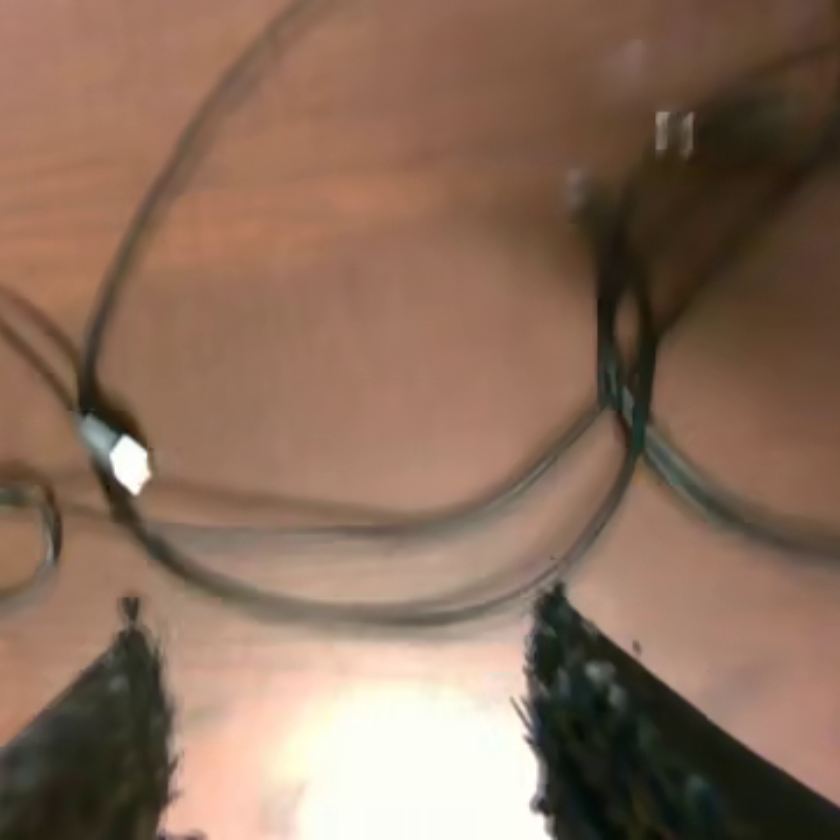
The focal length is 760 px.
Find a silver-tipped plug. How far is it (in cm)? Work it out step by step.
Location: (117, 451)
Endpoints: (80, 418), (147, 480)
Size in pixels = √((147 − 80)² + (480 − 418)²) = 91 px
Physical size ≈ 3.9 cm
Depth = focal length × physical size ÷ size in pixels = 760 × 3.9 ÷ 91 = 32.6 cm
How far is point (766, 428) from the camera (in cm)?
25.7
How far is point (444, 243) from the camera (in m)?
0.294
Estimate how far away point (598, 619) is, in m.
0.268
